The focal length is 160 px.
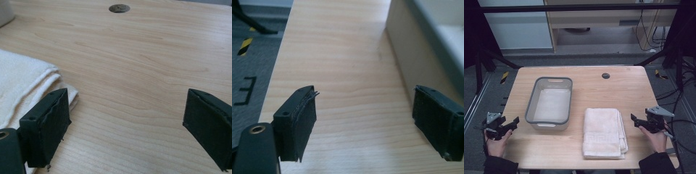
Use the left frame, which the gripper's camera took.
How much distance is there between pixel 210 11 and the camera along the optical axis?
1.121ft

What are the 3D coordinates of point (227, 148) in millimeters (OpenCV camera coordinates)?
(48, 27, 68)

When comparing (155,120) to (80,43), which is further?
(80,43)

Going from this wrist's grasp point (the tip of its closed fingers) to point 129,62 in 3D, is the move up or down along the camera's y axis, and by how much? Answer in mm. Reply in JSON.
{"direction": "up", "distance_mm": 42}

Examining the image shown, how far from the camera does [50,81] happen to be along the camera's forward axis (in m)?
0.150

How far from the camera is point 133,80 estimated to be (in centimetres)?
21.0

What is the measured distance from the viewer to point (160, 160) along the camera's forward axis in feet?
0.467

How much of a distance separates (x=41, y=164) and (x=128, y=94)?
0.449 feet

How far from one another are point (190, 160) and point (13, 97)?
169mm

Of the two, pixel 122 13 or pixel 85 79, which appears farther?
pixel 122 13

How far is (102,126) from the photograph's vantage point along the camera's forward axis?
0.167 metres

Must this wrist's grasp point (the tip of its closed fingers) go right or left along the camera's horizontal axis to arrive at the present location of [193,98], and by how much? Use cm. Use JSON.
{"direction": "right", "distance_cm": 3.7}

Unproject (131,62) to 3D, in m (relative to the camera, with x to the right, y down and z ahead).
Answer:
(0.023, -0.037, 0.234)

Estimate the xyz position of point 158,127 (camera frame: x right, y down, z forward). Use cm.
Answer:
(4.4, 4.2, 16.4)

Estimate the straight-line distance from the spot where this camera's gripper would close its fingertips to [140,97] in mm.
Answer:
82

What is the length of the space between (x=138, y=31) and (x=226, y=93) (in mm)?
175

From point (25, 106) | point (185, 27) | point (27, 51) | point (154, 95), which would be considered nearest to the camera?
point (25, 106)

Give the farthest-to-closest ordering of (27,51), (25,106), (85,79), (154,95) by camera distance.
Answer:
(27,51) > (85,79) > (154,95) > (25,106)

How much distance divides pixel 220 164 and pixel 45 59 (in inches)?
9.73

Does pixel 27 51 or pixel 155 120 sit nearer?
pixel 155 120

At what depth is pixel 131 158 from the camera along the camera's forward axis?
14.4cm

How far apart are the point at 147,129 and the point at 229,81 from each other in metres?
0.132

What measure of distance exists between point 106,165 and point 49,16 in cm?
33.6

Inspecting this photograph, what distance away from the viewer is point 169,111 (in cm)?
17.7

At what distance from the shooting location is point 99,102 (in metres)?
0.187

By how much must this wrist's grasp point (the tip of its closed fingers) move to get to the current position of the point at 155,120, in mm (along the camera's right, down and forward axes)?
(36, 29, 57)

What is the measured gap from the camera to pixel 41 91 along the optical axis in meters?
0.142
